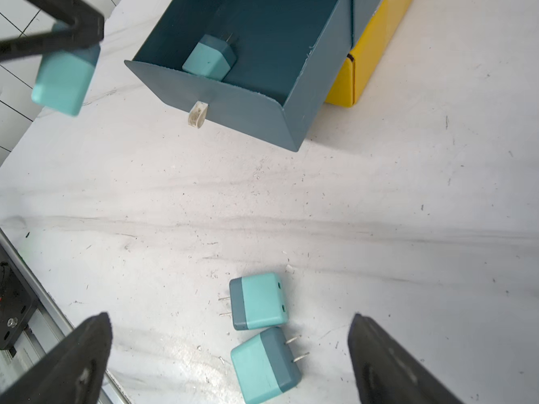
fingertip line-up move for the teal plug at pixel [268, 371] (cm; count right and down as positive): 2.9, 13.6
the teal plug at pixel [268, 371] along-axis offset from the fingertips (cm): 6.6
